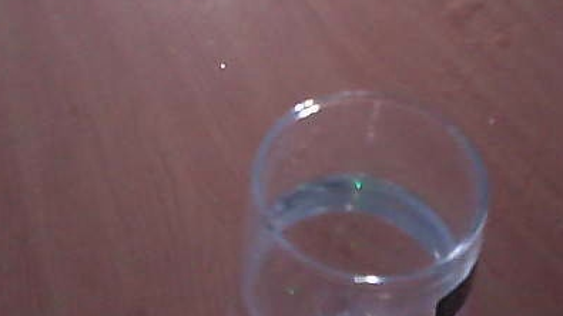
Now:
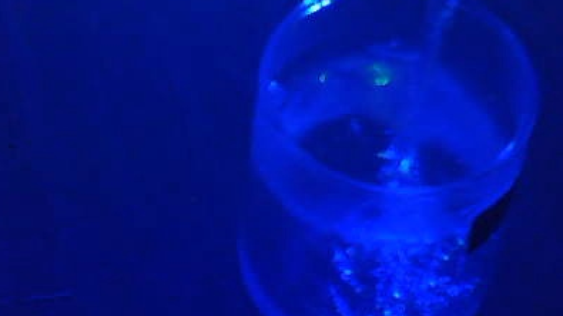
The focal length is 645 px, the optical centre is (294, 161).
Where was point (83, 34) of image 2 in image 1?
[82, 111]
